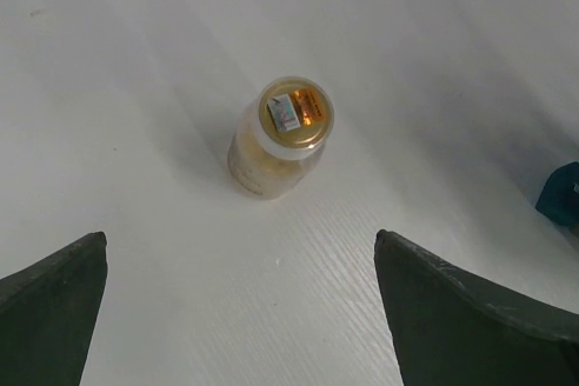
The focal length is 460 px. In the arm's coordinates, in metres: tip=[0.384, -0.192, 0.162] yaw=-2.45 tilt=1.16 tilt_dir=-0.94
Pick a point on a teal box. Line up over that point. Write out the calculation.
Teal box: at (572, 194)
Spot straight below the gripper: (215, 280)
Offset right in the picture: about 0.247 m
Offset up in the picture: about 0.057 m
Picture right, in the arm's axes = (cos(yaw), sin(yaw)) = (cos(-2.45), sin(-2.45)) = (-0.770, -0.638)
Picture up, in the arm's axes = (-sin(yaw), cos(yaw)) = (0.638, -0.770)
Move = offset right * picture right + offset up * picture up = 0.247 * (-0.770, -0.638) + 0.057 * (0.638, -0.770) = (-0.154, -0.201) m
New position = tip + move = (0.384, -0.192) + (-0.154, -0.201) = (0.230, -0.393) m
Distance to move = sqrt((-0.154)^2 + (-0.201)^2) = 0.253 m
Lined up already (within 0.02 m)? 0.253 >= 0.02, so no
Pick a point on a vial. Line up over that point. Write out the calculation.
Vial: at (279, 137)
Spot straight below the gripper: (215, 280)
Offset right in the picture: about 0.025 m
Offset up in the picture: about 0.061 m
Picture right, in the arm's axes = (cos(yaw), sin(yaw)) = (cos(-2.45), sin(-2.45)) = (-0.770, -0.638)
Picture up, in the arm's axes = (-sin(yaw), cos(yaw)) = (0.638, -0.770)
Move = offset right * picture right + offset up * picture up = 0.025 * (-0.770, -0.638) + 0.061 * (0.638, -0.770) = (0.020, -0.063) m
New position = tip + move = (0.384, -0.192) + (0.020, -0.063) = (0.404, -0.255) m
Distance to move = sqrt(0.020^2 + (-0.063)^2) = 0.066 m
Lined up already (within 0.02 m)? 0.066 >= 0.02, so no
